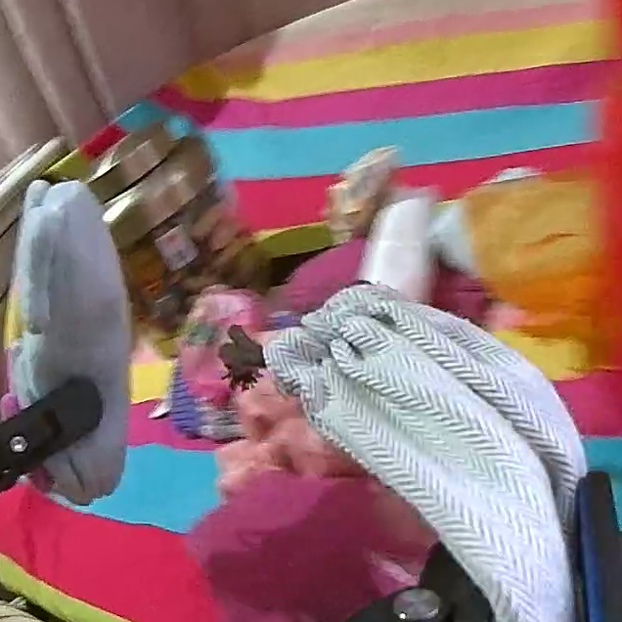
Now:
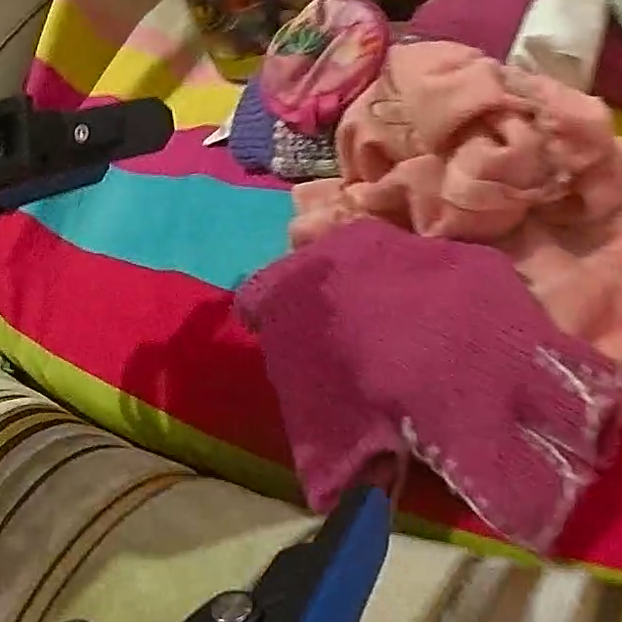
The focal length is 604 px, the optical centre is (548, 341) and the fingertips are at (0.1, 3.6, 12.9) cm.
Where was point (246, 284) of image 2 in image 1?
[194, 530]
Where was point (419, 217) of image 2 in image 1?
[299, 466]
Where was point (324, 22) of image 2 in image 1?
[213, 316]
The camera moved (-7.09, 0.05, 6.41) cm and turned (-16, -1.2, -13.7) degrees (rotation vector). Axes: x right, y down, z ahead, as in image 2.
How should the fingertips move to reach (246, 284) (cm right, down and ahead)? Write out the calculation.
In image 1: (194, 530)
Lens distortion: too large to triangulate
Depth by eye ≈ 20.5 cm
Right of the camera ≈ -11.3 cm
Down from the camera ≈ -2.2 cm
Offset = (right, down, depth) − fingertips = (-11.3, -2.2, 20.5) − (0.1, 3.6, 12.9) = (-11.4, -5.8, 7.6) cm
Between the fingers? no
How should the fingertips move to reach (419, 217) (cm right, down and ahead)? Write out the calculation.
In image 1: (299, 466)
Lens distortion: too large to triangulate
Depth by eye ≈ 22.9 cm
Right of the camera ≈ -5.1 cm
Down from the camera ≈ -4.9 cm
Offset = (right, down, depth) − fingertips = (-5.1, -4.9, 22.9) − (0.1, 3.6, 12.9) = (-5.2, -8.5, 10.0) cm
Between the fingers? no
